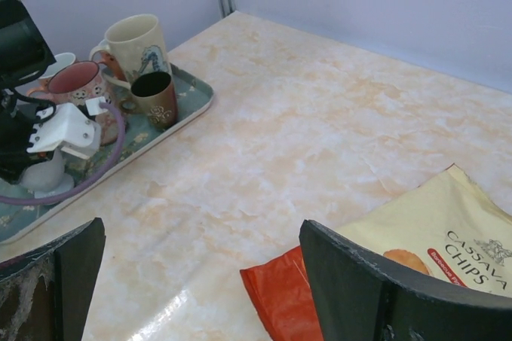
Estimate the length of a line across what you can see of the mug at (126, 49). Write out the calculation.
Real size ≈ 10.6 cm
Edge pixels: (117, 22), (137, 78)
Apparent size = √((137 − 117)² + (78 − 22)²) = 59 px
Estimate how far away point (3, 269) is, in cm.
8.9
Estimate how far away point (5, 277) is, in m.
0.082
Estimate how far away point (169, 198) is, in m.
0.475
